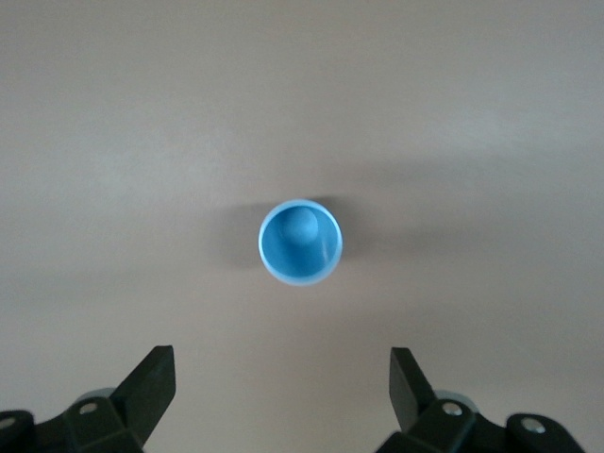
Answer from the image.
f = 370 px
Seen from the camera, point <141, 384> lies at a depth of 123 millimetres.
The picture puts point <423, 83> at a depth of 418 millimetres.
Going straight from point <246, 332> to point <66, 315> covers 219 millimetres.
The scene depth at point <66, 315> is 441 millimetres.
